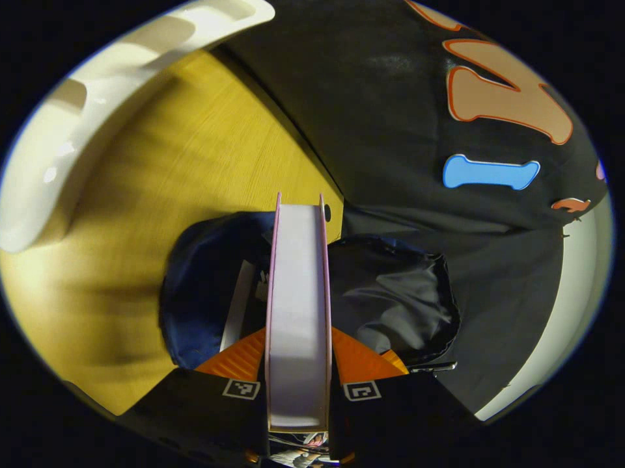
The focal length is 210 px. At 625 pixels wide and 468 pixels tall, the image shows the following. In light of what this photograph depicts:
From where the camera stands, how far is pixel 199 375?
0.061m

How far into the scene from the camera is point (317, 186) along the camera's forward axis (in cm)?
55.0

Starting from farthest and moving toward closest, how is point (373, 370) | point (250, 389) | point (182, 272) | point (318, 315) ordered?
point (182, 272) → point (318, 315) → point (373, 370) → point (250, 389)

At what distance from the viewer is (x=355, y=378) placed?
74 mm

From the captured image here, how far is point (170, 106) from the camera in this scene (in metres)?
0.171

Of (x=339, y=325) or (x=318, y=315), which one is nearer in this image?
(x=318, y=315)

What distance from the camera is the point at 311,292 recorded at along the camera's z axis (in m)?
0.122

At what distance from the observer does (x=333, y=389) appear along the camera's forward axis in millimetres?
72

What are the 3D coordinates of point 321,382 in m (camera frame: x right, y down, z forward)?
(0.005, 0.090, 0.086)

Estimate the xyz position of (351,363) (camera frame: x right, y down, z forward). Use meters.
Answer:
(0.021, 0.076, 0.089)

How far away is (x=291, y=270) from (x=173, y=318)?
15.4 cm

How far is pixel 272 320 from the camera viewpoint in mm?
110

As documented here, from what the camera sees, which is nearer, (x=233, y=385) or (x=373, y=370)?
(x=233, y=385)

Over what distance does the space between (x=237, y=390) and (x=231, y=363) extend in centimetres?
3.0

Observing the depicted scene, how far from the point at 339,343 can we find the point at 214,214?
0.788ft

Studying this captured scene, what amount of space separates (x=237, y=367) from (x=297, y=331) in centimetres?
4.1

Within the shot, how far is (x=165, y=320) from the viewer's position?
0.160 metres

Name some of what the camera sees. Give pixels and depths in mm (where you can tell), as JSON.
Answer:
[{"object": "book", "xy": [298, 305], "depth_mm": 117}, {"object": "schoolbag", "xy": [205, 292]}, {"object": "white bookshelf", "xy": [81, 123]}, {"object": "yellow wooden table", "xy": [146, 195]}]
